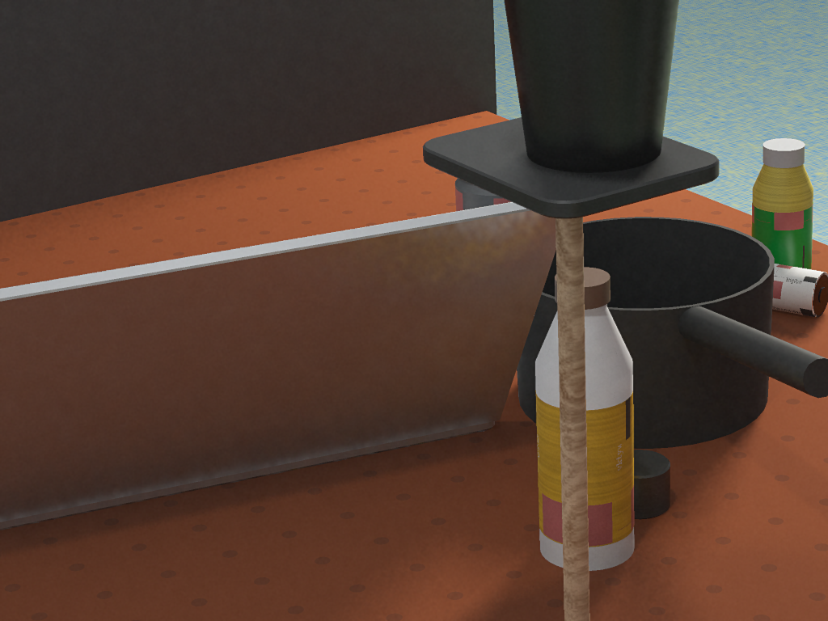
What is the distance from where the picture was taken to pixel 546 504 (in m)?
1.158

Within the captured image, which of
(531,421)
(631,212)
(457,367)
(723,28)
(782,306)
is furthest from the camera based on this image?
(723,28)

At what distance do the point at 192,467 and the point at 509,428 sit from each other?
212 mm

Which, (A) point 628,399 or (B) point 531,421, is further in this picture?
(B) point 531,421

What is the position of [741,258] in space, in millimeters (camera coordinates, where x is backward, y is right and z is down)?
(-1381, 219, -35)

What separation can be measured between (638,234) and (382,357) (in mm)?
272

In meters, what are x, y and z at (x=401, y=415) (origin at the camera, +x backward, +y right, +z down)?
(-1.286, -0.008, 0.065)

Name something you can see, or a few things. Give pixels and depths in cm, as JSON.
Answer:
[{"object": "pot", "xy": [689, 337], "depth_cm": 125.5}, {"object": "laptop", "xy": [262, 358], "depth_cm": 118.3}]

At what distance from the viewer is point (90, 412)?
1.170 metres

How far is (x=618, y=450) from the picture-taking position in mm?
1137

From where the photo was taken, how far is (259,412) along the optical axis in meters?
1.229

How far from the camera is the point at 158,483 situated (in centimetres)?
125.6

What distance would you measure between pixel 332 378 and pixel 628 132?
1.268ft

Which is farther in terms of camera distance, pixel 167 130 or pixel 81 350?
pixel 167 130

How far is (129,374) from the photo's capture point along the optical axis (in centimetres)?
115.2

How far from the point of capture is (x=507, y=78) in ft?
14.224

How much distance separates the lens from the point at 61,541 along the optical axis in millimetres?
1221

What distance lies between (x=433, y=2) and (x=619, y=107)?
1.072m
